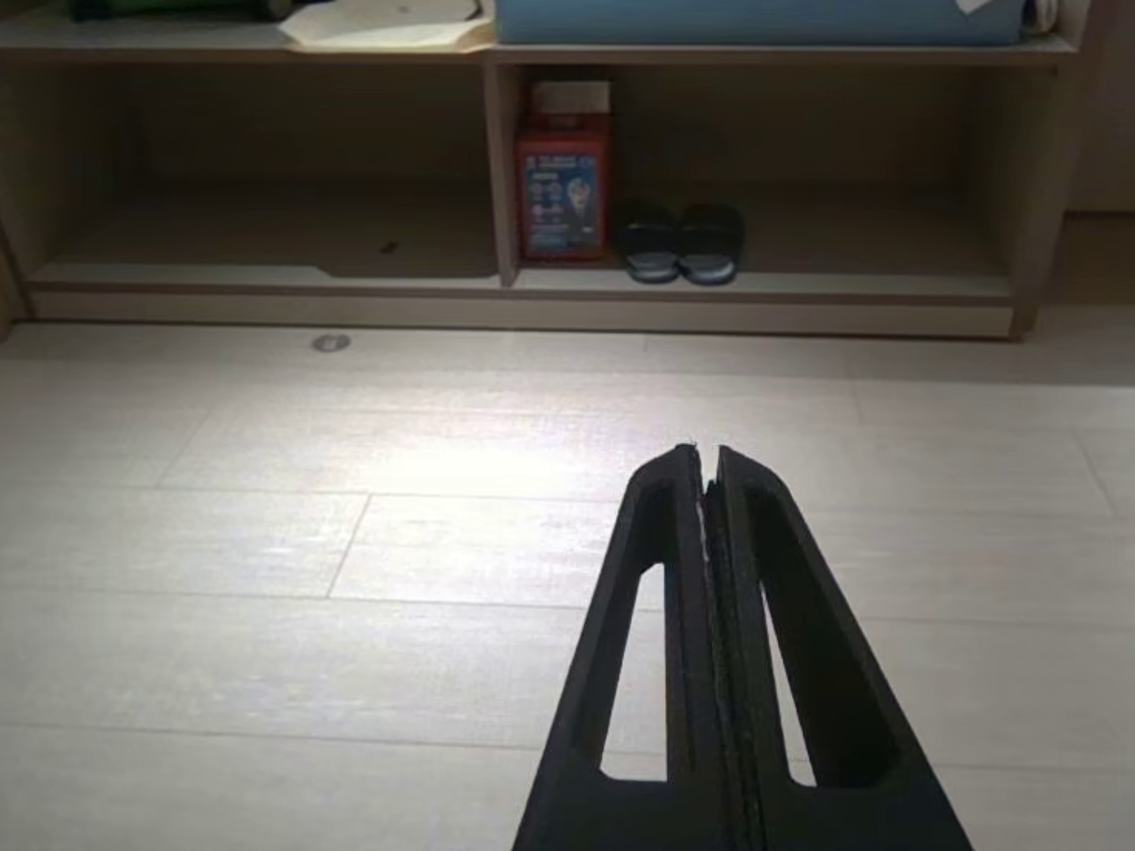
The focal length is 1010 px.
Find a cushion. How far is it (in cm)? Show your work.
Location: (575, 0)
Opposite edges: (498, 1), (1026, 1)
Size in the image = 1026 - 498 = 528 px
Real size: about 70.4 cm
Distance from the camera = focal length * real size / size in the image = 1010 * 70.4 / 528 = 134.7 cm
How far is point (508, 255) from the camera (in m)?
1.571
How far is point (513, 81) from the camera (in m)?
1.502
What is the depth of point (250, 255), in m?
1.696
